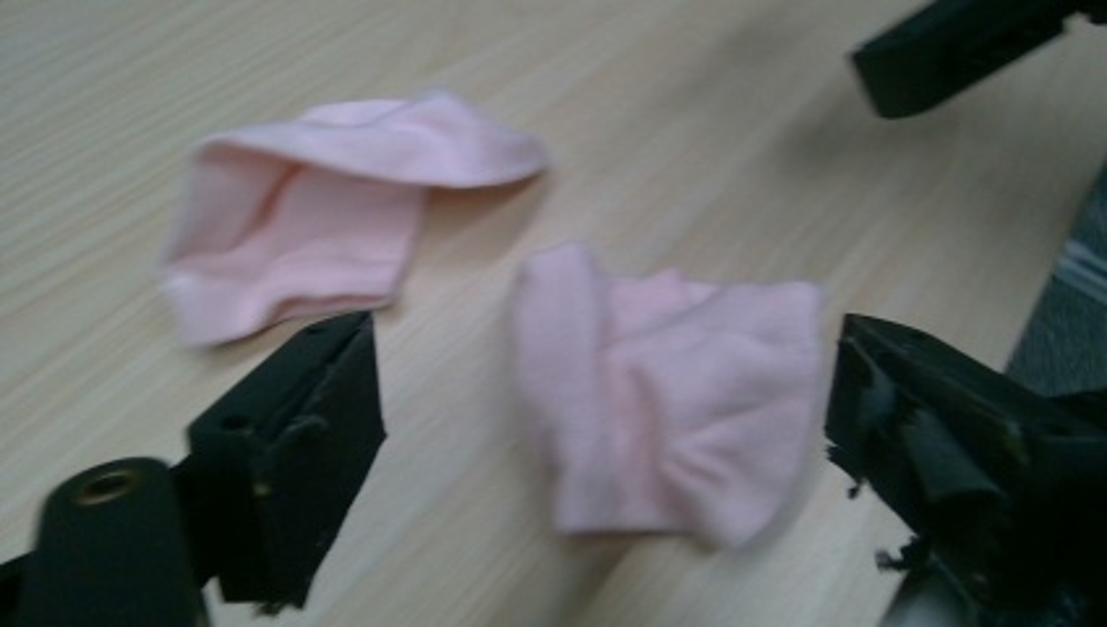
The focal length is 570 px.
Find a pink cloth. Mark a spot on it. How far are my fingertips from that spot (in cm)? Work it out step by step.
Where the fingertips would meet: pixel (601, 351), depth ≈ 11.4 cm
Pink cloth: pixel (298, 223), depth ≈ 19.8 cm
Ahead = object depth - fingertip depth = 19.8 - 11.4 = 8.4 cm
Right of the fingertips ≈ -9.9 cm
Down from the fingertips ≈ -3.9 cm
Straight-line distance = √(ahead² + right² + down²) = √(8.4² + (-9.9)² + (-3.9)²) = 13.6 cm
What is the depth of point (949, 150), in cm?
23.2
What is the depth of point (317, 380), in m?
0.077
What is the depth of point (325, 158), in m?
0.169
